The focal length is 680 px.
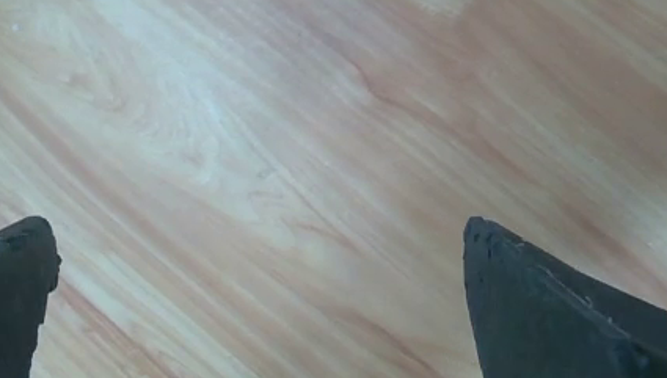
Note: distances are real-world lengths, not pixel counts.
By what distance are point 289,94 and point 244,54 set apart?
2.8 centimetres

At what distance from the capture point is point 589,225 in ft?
0.902

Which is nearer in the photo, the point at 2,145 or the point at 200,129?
the point at 200,129

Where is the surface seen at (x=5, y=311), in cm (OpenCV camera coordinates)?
(-6.0, 2.2, 11.9)

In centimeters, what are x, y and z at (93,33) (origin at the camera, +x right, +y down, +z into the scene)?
(-11.7, -7.6, 31.7)

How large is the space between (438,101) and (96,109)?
6.56 inches

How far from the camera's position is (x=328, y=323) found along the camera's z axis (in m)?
0.313

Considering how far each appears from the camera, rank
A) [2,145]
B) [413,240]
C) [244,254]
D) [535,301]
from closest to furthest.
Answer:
[535,301]
[413,240]
[244,254]
[2,145]

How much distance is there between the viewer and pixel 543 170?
0.275 m

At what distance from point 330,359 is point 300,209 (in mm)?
72

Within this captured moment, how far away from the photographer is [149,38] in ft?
1.015

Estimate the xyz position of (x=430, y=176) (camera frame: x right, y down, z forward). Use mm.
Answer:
(40, -6, 287)

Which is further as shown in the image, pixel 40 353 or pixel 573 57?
pixel 40 353

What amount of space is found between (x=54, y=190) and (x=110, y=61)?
7.6cm

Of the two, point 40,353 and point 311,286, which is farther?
point 40,353

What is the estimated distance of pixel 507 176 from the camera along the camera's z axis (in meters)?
0.279

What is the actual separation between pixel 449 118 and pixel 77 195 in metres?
0.190

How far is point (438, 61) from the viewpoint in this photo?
0.277 m

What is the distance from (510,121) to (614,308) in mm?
187

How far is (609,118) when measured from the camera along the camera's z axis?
26.5 cm

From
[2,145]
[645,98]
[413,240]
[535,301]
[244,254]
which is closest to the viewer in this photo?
[535,301]

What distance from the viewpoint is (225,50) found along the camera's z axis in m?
0.301

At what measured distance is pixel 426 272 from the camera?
29.6cm
